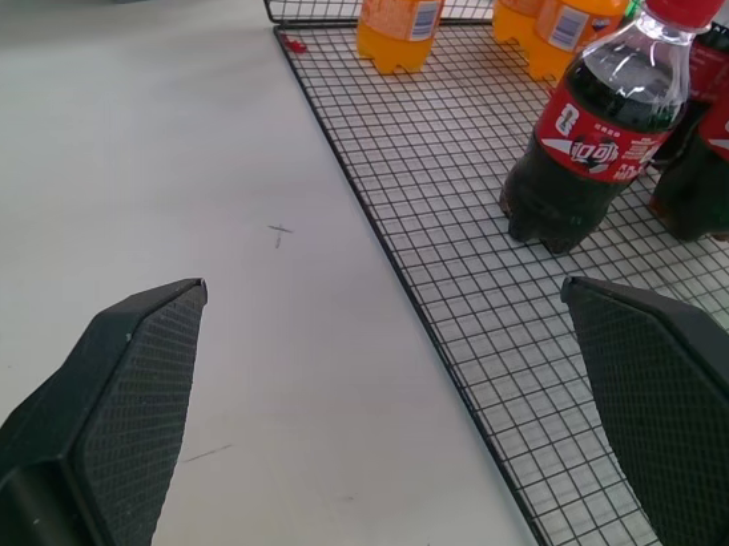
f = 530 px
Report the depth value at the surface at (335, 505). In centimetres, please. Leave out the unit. 21.5
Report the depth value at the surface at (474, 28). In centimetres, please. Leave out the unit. 50.6
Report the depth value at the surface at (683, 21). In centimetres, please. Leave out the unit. 23.4
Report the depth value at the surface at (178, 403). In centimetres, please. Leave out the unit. 8.5
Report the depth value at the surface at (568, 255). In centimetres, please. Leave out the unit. 33.8
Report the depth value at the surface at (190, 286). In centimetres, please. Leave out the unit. 9.2
